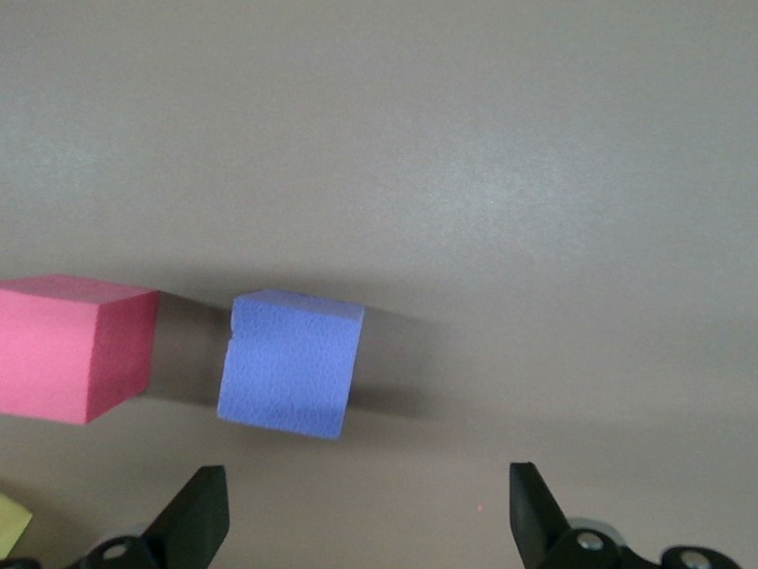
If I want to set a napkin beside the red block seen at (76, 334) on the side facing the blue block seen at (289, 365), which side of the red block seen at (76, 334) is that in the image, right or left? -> right
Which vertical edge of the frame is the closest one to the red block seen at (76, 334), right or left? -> left
